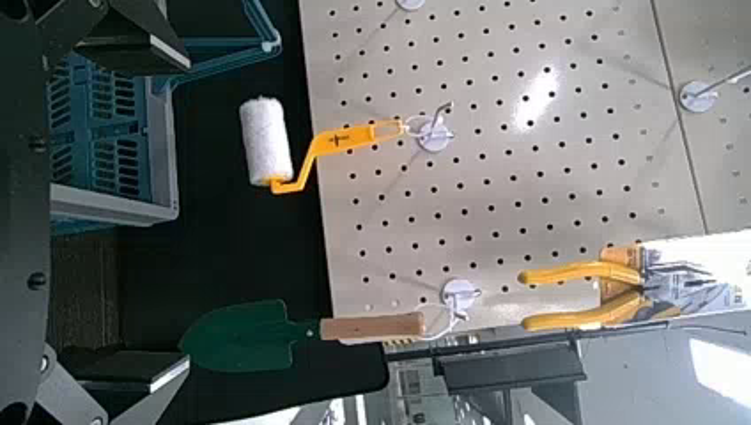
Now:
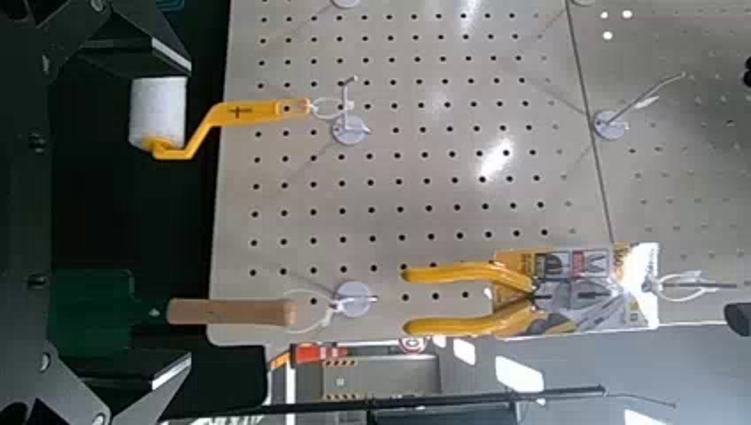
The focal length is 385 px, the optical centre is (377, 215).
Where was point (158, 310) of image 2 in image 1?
[312, 330]
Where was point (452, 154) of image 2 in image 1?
[535, 149]
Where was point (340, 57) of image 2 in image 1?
[415, 63]
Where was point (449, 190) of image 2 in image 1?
[535, 184]
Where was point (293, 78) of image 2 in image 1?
[372, 91]
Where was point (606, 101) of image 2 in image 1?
[692, 70]
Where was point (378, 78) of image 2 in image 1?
[454, 80]
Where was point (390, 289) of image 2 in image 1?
[490, 282]
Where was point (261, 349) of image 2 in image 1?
[380, 345]
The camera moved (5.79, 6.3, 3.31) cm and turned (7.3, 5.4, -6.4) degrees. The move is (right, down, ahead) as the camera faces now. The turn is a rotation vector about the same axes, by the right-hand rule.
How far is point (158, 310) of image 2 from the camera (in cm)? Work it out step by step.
Match in image 1: (312, 330)
Lens distortion: small
Corrected for the turn = (312, 330) rotated by (-7.3, -5.4, 6.4) degrees = (254, 378)
Parallax in x = 254 - 158 = 96 px
Pixels from centre = 254 - 377 = -123 px
Depth = (focal length * move right - pixels from centre * move ahead) / parallax = (385 * 5.79 - (-123) * 3.31) / 96 = (2229.15 - (-407.13)) / 96 = 2636.28 / 96 = 27.5 cm
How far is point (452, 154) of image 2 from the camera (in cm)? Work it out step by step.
Match in image 1: (535, 149)
Lens distortion: small
Corrected for the turn = (535, 149) rotated by (-7.3, -5.4, 6.4) degrees = (496, 215)
Parallax in y = 215 - 154 = 61 px
Pixels from centre = 215 - 215 = 0 px
Depth = (focal length * move down - pixels from centre * move ahead) / parallax = (385 * 6.3 - 0 * 3.31) / 61 = (2425.5 - 0) / 61 = 2425.5 / 61 = 39.8 cm
